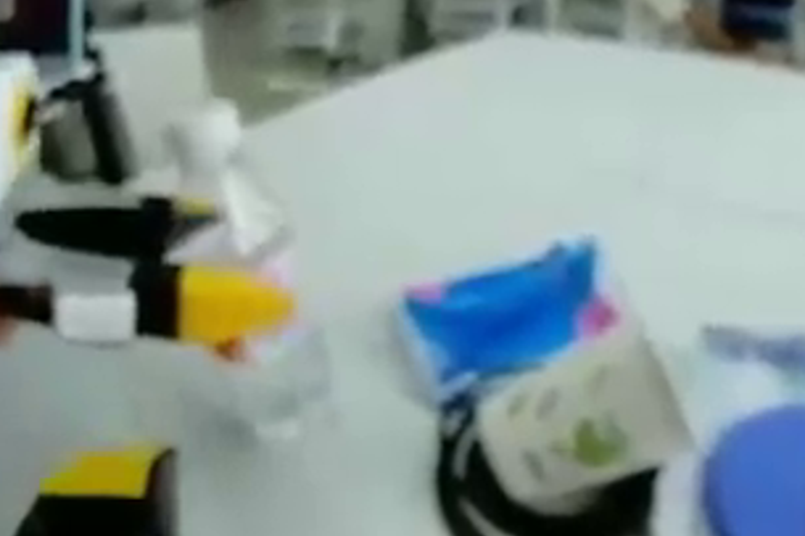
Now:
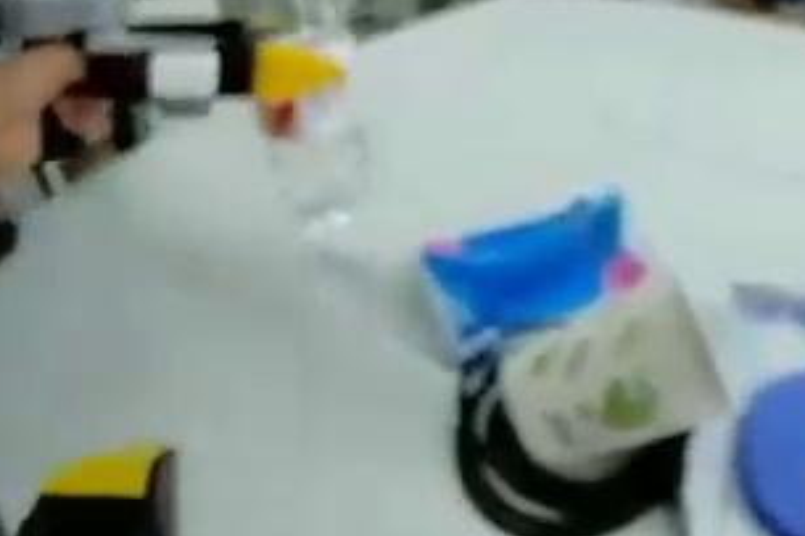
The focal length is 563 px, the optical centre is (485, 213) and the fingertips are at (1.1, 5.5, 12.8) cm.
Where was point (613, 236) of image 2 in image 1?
[587, 283]
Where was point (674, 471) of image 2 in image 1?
[644, 504]
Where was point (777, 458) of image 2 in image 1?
[744, 491]
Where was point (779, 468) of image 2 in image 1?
[747, 501]
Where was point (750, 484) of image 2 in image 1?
[718, 516]
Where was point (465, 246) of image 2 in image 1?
[446, 292]
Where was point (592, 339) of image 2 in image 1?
[561, 384]
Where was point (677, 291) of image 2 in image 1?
[643, 339]
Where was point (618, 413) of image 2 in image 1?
[589, 451]
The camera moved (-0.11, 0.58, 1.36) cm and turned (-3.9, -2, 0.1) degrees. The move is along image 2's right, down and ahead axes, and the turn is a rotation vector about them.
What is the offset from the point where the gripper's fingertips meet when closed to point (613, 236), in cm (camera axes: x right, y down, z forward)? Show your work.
In image 1: (587, 283)
Lens distortion: small
With the camera's turn undone = (587, 283) rotated by (3.9, 2, -0.1) degrees = (607, 245)
Disparity in y = 245 - 236 = 9 px, too small to triangulate
Depth by eye ≈ 33.6 cm
Right of the camera ≈ 7.8 cm
Down from the camera ≈ 1.4 cm
Offset = (right, down, depth) - fingertips = (7.8, 1.4, 33.6) - (1.1, 5.5, 12.8) = (6.7, -4.1, 20.8) cm
Would closing now pinch that exact spot? no
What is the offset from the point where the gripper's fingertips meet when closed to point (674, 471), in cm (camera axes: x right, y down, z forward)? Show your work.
In image 1: (644, 504)
Lens distortion: too large to triangulate
Depth by eye ≈ 21.4 cm
Right of the camera ≈ 8.1 cm
Down from the camera ≈ 11.1 cm
Offset = (right, down, depth) - fingertips = (8.1, 11.1, 21.4) - (1.1, 5.5, 12.8) = (7.0, 5.6, 8.6) cm
Would closing now pinch that exact spot? no
